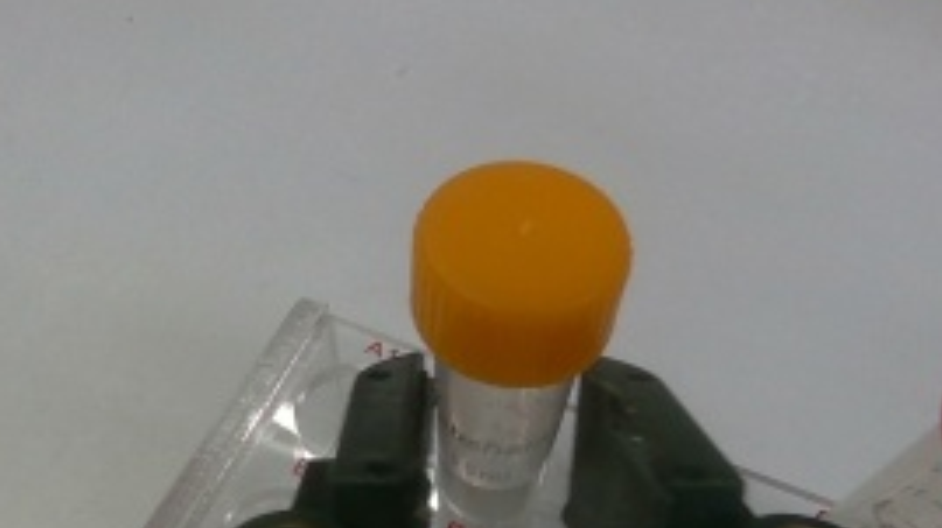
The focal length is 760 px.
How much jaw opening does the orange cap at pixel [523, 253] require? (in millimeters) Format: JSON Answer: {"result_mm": 16}
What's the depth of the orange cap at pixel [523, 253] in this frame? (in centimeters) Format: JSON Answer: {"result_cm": 5.9}
